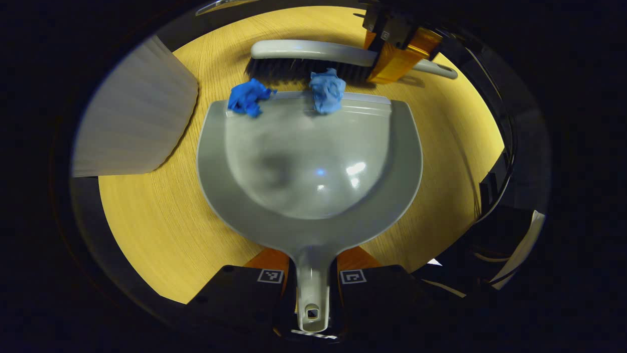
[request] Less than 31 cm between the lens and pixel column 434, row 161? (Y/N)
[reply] Y
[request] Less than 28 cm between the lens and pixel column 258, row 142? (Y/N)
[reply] Y
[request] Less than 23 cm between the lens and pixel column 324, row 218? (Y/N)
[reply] Y
